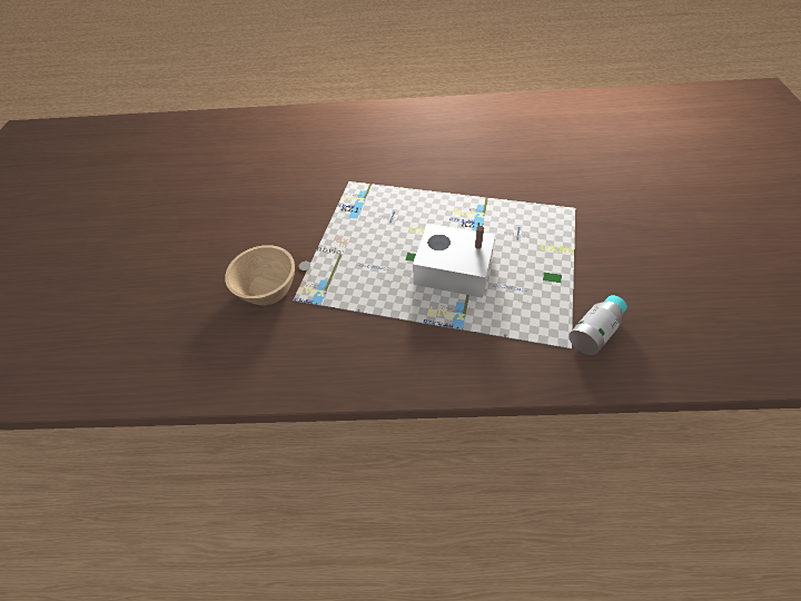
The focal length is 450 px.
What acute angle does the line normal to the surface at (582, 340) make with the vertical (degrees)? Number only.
90
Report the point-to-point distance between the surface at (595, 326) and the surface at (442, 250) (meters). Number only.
0.246
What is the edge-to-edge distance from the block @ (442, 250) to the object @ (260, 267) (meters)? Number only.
0.185
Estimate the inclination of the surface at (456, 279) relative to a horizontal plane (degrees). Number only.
90
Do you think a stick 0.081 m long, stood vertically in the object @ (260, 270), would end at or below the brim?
no
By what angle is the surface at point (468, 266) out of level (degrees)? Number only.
0
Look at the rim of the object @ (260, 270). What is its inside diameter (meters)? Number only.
0.099
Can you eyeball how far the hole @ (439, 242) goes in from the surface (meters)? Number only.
0.018
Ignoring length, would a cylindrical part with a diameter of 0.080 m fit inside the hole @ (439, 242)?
no
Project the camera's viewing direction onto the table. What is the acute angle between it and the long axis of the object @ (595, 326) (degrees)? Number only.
49
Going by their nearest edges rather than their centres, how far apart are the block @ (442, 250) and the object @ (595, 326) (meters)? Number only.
0.138
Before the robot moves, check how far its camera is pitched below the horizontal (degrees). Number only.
53
